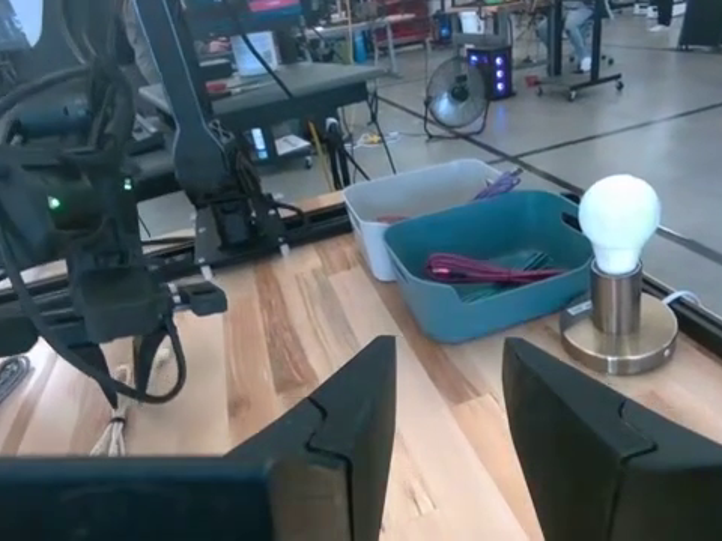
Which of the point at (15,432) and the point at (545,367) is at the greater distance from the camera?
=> The point at (15,432).
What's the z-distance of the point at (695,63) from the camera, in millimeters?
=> 4681mm.
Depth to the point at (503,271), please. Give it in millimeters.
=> 491mm.
